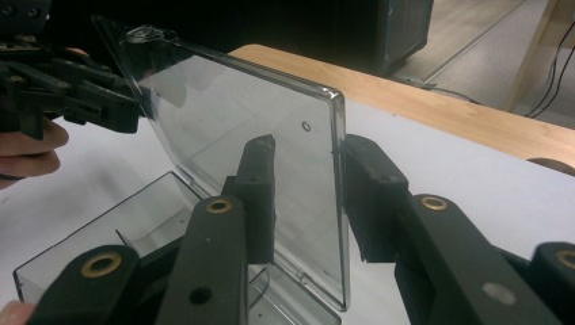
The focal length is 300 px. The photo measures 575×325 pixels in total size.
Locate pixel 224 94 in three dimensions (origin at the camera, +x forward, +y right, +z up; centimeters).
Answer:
(12.3, -2.6, 2.8)

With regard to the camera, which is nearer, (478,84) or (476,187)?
(476,187)

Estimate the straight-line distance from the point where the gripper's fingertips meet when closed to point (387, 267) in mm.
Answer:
135

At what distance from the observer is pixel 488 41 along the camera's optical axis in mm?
1960

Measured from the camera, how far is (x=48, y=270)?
8.20 inches

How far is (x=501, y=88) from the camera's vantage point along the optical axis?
60.52 inches

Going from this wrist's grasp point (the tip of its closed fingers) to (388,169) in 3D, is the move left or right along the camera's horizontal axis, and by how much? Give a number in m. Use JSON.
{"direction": "right", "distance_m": 0.019}

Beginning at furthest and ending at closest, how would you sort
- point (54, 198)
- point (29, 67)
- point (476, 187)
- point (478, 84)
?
point (478, 84), point (54, 198), point (476, 187), point (29, 67)

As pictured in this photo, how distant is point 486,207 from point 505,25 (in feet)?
8.471

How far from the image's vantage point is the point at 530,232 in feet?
0.704

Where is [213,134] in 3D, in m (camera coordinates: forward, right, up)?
(0.164, -0.041, 0.015)

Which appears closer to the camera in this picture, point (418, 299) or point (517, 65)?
point (418, 299)

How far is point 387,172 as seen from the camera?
0.079m

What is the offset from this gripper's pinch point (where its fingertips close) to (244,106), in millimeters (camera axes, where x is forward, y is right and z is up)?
(0, -25, 28)

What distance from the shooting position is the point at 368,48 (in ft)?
4.623

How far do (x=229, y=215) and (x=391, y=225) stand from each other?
43 mm

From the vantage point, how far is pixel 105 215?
222 mm

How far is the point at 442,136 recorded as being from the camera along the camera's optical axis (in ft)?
0.998

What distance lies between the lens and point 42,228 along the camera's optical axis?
28.2 cm

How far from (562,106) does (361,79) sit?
4.275ft

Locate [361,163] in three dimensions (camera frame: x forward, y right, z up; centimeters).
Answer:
(8.3, 2.1, 0.0)

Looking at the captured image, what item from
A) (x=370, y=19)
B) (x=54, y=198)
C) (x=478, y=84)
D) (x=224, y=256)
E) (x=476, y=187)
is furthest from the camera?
(x=478, y=84)

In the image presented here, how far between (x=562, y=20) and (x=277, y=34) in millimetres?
1027

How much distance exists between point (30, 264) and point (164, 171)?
0.143 metres

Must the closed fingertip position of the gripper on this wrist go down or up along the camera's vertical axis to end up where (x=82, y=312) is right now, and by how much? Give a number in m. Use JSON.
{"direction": "down", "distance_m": 0.017}

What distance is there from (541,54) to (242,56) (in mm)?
1273
